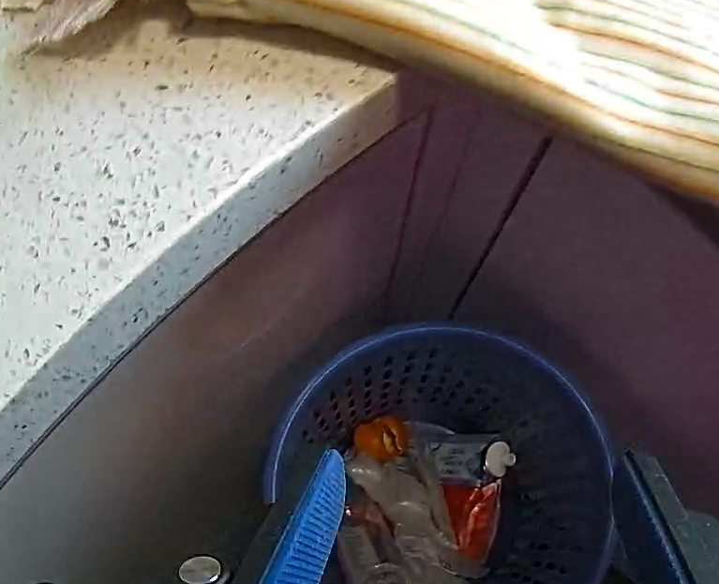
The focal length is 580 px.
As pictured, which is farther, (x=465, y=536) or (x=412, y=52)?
(x=465, y=536)

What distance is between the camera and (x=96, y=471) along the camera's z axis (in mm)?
260

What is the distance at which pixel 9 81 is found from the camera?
178 millimetres

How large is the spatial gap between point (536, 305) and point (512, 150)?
14.4 centimetres

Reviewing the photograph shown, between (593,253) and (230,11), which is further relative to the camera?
(593,253)

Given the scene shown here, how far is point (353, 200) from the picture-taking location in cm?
28.7

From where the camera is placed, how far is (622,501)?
0.095m

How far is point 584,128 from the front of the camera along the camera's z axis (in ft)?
0.563

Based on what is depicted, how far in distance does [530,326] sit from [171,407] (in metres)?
0.296

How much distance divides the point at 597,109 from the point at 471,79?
1.66 inches

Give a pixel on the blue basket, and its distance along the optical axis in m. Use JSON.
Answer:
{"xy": [572, 500], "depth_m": 0.416}

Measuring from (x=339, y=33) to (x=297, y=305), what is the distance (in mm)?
190

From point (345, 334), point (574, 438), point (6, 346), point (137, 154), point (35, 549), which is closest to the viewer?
point (6, 346)

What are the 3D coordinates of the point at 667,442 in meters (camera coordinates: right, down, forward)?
(0.243, 0.121, 0.402)

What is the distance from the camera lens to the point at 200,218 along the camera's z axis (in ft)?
0.523

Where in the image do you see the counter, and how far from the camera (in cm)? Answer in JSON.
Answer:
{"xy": [52, 172], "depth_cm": 16.4}

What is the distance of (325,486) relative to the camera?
109 mm

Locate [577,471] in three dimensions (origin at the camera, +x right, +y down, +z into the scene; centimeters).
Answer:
(16.7, 14.0, 41.1)

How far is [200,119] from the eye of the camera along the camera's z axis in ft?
0.563
